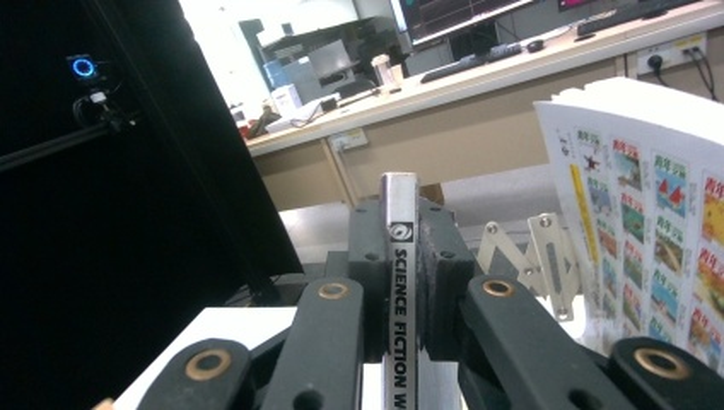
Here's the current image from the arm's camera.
Query: How far is the white book at <649, 212> located from pixel <296, 212>?
[1] 4.52 m
[2] 2.72 m
[3] 1.64 m
[4] 0.99 m
Result: [2]
Query: How far is pixel <115, 279> located from pixel <704, 86>?
[1] 2.08 m
[2] 3.68 m
[3] 1.18 m
[4] 6.50 m
Result: [1]
Query: How far is pixel <303, 98> located from pixel <354, 181>?
[1] 1.61 m
[2] 0.81 m
[3] 3.22 m
[4] 0.40 m
Result: [3]
Query: How far is pixel <145, 209> located from pixel <492, 166>?
[1] 2.76 m
[2] 0.71 m
[3] 0.36 m
[4] 1.40 m
Result: [4]
